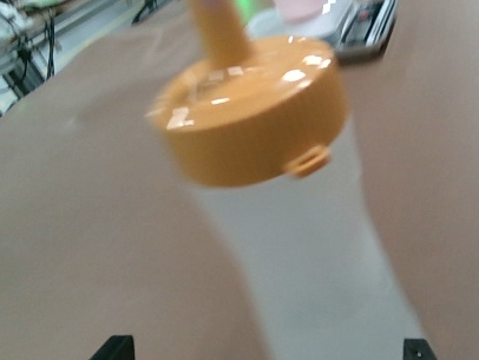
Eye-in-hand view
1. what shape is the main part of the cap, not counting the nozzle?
a short, round cylinder
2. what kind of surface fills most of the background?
a plain brownish tabletop
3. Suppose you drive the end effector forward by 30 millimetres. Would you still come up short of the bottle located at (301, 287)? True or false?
false
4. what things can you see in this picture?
there's a squeeze bottle up close, with a dark-edged tray, something pink and white, and some dark cables in the background.
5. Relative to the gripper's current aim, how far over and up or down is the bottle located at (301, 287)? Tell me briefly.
Correction is 10 millimetres right and 18 millimetres up.
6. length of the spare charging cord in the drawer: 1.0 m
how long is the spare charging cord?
the spare charging cord is 1.0 m long.
